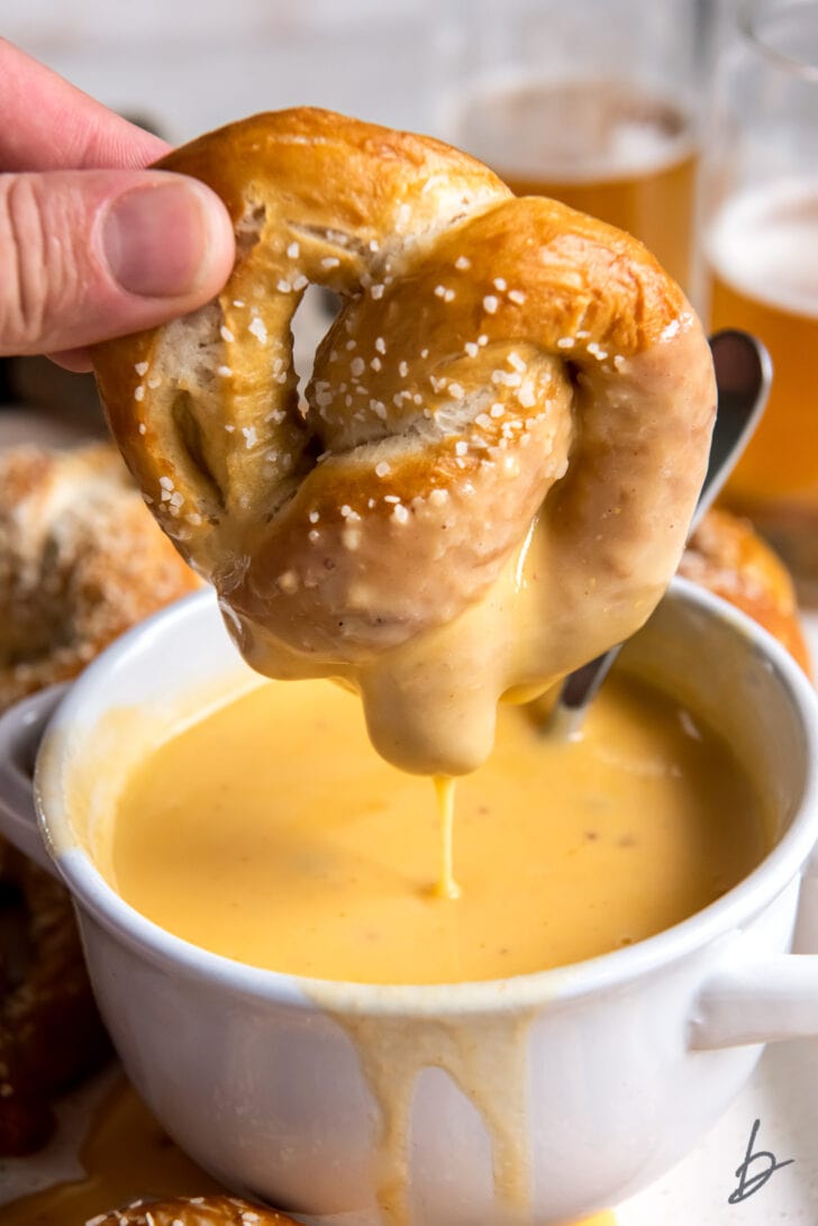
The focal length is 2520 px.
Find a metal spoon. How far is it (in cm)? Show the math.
Pixel: (724, 454)
Opposite edges: (562, 737), (761, 344)
Span in pixels = √((761 − 562)² + (737 − 344)²) = 441 px
Physical span ≈ 7.8 cm
Distance from the camera = focal length × physical span / span in pixels = 2520 × 7.8 / 441 = 44.6 cm
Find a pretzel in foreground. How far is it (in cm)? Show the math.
Pixel: (418, 428)
Opposite edges: (237, 124), (561, 673)
Span in pixels = √((561 − 237)² + (673 − 124)²) = 637 px
Physical span ≈ 8.5 cm
Distance from the camera = focal length × physical span / span in pixels = 2520 × 8.5 / 637 = 33.6 cm
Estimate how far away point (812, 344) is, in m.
0.538
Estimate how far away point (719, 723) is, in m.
0.425
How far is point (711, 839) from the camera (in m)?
0.398
